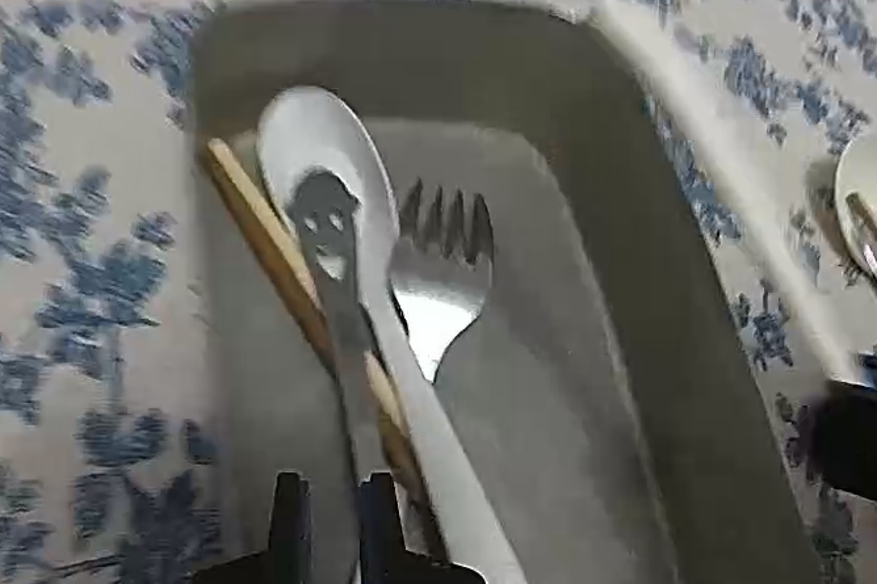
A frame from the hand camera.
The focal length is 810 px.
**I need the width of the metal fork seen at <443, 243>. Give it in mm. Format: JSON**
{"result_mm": 27}

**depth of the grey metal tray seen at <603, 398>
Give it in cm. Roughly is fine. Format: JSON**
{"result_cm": 22}

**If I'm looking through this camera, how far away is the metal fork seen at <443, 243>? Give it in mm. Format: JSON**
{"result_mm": 219}

